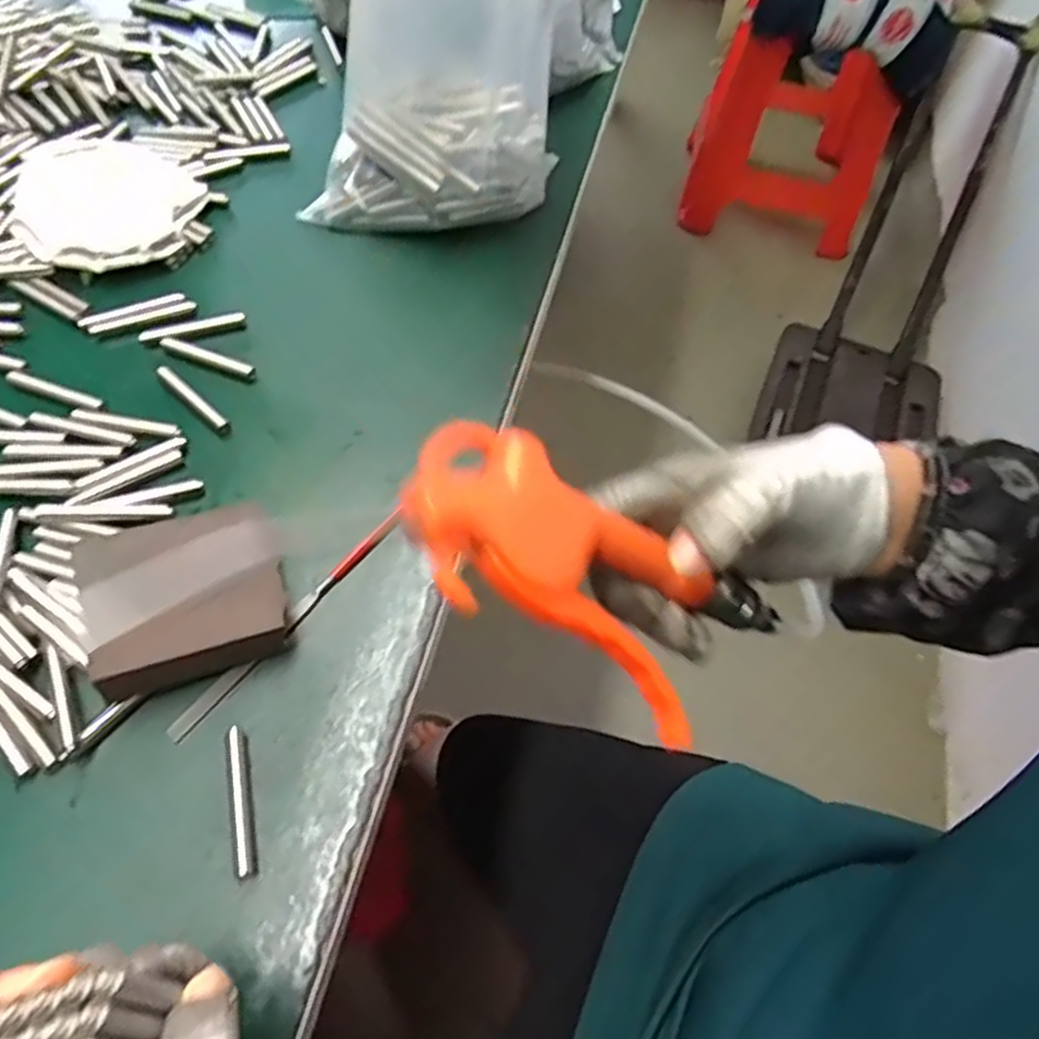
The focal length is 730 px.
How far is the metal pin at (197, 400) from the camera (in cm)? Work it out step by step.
Edges: (156, 367), (228, 432)
Physical size ≈ 5.3 cm
Apparent size = √((228 − 156)² + (432 − 367)²) = 97 px
Distance from the camera = focal length × physical size / apparent size = 730 × 5.3 / 97 = 39.9 cm
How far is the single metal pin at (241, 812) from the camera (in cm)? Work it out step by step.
Edges: (235, 725), (246, 879)
Physical size ≈ 6.3 cm
Apparent size = √((246 − 235)² + (879 − 725)²) = 154 px
Distance from the camera = focal length × physical size / apparent size = 730 × 6.3 / 154 = 29.9 cm
